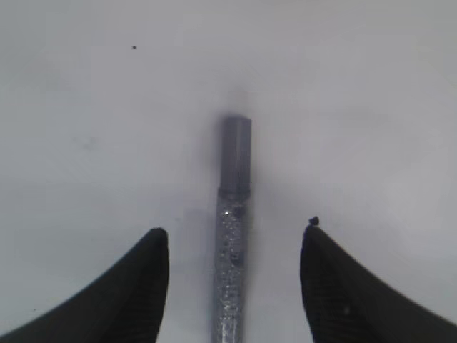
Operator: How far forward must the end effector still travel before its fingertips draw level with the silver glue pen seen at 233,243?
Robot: 19 millimetres
